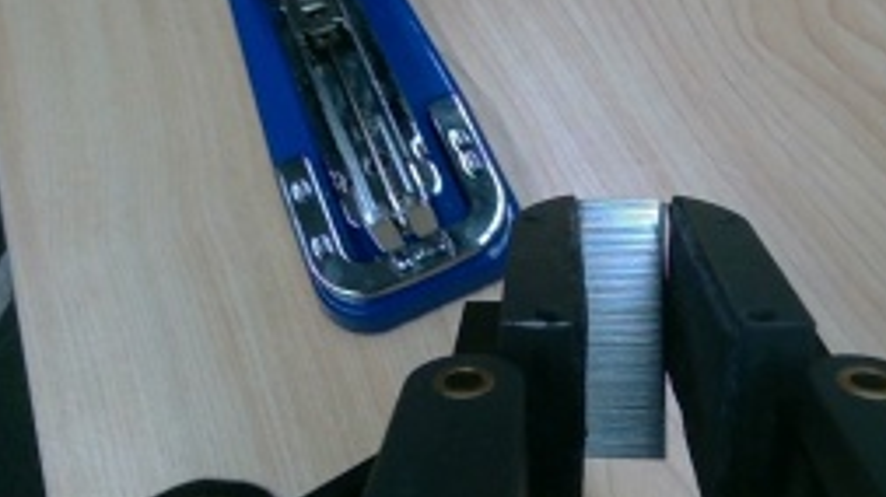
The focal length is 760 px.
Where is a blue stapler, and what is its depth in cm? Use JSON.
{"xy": [397, 197], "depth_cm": 19.3}
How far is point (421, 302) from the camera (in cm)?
19.2
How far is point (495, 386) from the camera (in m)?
0.070
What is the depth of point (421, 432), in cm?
6.4
